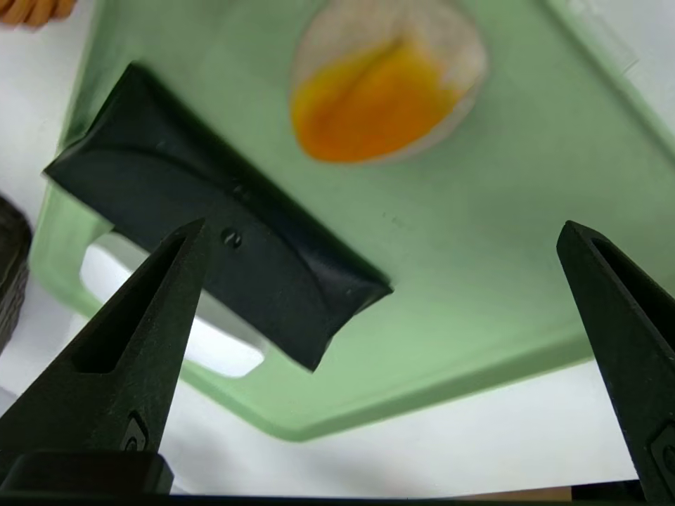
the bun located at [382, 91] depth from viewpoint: 0.136 metres
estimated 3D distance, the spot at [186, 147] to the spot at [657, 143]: 0.184 metres
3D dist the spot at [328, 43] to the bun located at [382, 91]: 0.045 metres
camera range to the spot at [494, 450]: 0.334 metres
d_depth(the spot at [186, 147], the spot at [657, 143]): 0.048 metres
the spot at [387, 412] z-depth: 0.330 metres
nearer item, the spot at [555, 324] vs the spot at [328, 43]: the spot at [328, 43]
